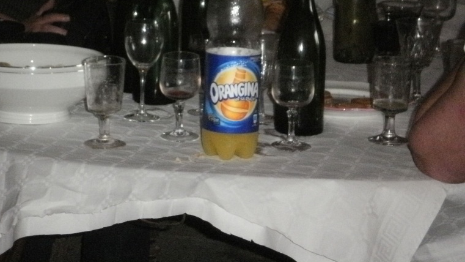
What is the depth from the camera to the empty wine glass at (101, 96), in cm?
257.2
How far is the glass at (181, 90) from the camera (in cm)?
262.4
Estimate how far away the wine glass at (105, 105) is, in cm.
257.2
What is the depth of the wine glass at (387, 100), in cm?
264.9
